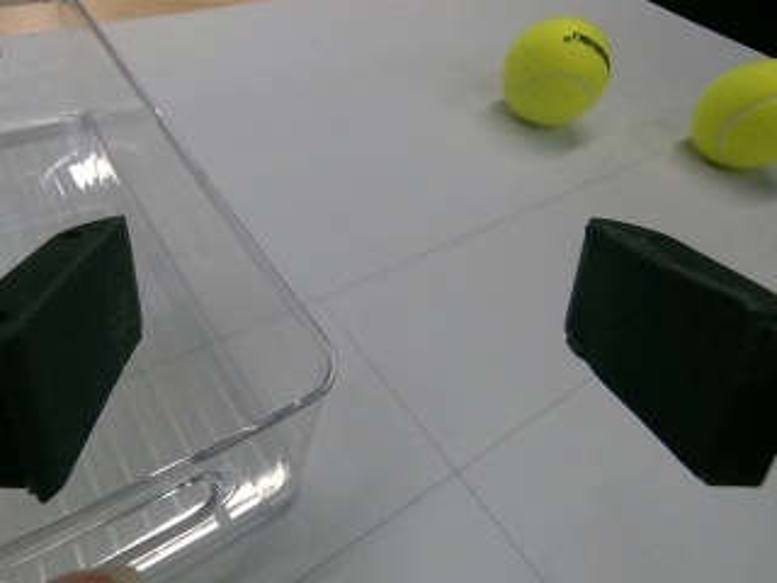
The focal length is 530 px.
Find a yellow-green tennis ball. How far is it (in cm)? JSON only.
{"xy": [761, 110], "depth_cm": 31.4}
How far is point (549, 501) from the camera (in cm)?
18.5
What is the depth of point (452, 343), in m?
0.225
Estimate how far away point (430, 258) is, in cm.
25.8
